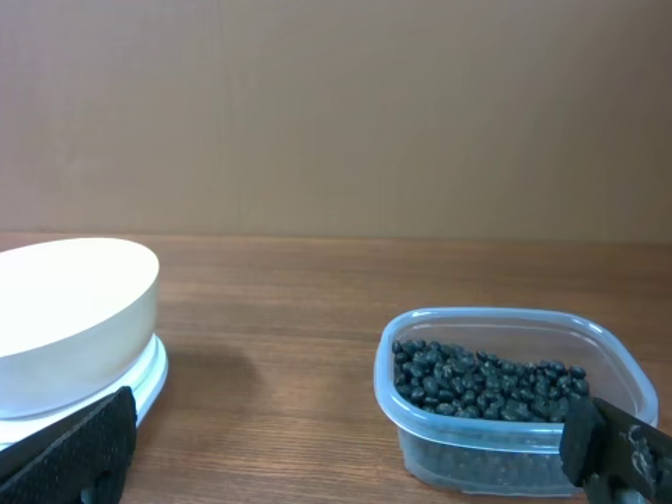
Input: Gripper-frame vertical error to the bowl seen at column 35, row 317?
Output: It's 136 mm down.
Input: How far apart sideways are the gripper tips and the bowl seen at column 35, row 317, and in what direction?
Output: 271 mm left or so.
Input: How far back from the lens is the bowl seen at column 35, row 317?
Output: Roughly 377 mm from the viewpoint.
